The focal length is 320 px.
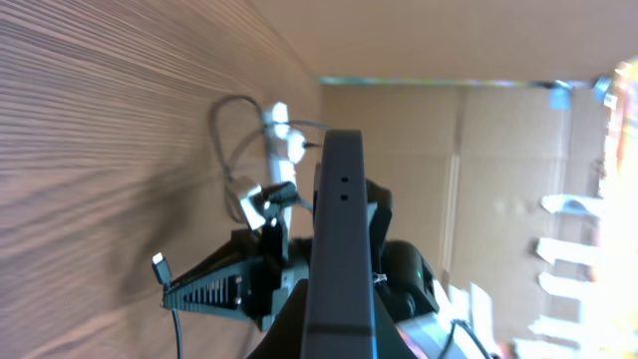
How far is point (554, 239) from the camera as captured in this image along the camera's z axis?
3.267 ft

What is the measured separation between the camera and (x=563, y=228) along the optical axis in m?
0.99

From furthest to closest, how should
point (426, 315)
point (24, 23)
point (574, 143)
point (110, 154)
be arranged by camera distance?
point (574, 143), point (426, 315), point (110, 154), point (24, 23)

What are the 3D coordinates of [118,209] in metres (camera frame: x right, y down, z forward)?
(-0.176, 0.026, 0.280)

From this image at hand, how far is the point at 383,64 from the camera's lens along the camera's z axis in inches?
33.77

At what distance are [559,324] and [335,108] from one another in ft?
3.29

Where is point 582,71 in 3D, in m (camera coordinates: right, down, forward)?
(0.687, -0.285, 0.839)

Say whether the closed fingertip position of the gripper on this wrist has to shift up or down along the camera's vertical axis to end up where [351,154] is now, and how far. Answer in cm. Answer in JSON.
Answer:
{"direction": "up", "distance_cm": 4.2}

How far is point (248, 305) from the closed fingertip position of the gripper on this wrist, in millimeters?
232

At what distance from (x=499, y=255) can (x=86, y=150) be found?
1123 millimetres

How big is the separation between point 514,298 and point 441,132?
1.932ft

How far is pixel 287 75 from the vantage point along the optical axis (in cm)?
72.0

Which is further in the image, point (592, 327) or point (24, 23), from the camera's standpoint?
point (592, 327)

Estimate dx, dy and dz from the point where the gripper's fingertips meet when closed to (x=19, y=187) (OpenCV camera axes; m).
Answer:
(-0.190, -0.029, 0.108)

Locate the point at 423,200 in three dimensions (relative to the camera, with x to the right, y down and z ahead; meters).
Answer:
(0.338, 0.068, 1.063)

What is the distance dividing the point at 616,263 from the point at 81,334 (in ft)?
4.29

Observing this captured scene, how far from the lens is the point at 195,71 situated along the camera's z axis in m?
0.38

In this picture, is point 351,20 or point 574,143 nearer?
point 351,20

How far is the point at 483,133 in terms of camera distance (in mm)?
1010

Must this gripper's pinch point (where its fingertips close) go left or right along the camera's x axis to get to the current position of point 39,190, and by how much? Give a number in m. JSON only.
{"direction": "left", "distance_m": 0.187}

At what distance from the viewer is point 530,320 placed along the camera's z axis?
1034mm

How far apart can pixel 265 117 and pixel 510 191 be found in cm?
82.2

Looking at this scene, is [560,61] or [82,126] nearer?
[82,126]

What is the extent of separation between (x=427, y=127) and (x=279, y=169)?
59.4cm

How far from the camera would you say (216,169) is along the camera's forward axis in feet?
1.45

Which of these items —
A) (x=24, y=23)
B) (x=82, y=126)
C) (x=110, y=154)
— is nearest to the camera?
(x=24, y=23)

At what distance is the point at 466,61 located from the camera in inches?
31.50
